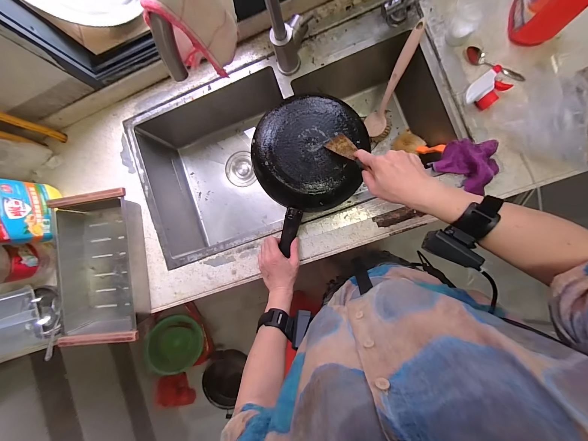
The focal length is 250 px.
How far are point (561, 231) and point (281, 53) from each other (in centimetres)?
55.6

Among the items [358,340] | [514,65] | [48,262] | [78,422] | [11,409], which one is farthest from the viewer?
[78,422]

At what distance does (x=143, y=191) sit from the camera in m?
0.629

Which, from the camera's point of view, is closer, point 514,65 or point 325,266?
point 514,65

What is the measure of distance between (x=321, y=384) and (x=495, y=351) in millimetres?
159

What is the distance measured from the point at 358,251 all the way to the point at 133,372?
51.90 inches

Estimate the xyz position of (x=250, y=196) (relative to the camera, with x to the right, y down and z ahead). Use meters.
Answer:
(-0.135, -0.074, 0.764)

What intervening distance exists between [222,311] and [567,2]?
1605 millimetres

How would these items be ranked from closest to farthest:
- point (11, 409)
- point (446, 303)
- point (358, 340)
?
point (446, 303), point (358, 340), point (11, 409)

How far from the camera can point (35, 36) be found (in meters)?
0.465

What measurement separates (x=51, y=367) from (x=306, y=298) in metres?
1.041

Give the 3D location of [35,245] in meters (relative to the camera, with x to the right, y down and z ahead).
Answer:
(-0.640, 0.063, 0.610)

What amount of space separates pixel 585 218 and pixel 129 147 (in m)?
1.555

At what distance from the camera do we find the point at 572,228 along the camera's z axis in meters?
0.273

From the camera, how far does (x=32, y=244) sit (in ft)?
1.985

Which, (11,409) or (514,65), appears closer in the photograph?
(514,65)

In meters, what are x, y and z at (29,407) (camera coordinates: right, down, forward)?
(-0.910, 0.642, 0.850)

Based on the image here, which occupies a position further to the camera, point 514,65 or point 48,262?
point 48,262

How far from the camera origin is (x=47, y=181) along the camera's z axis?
26.15 inches

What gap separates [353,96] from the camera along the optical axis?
74.6 cm

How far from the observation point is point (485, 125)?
0.518 m

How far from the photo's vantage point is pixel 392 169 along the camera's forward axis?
36.4 cm

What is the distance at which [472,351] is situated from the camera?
0.206 meters
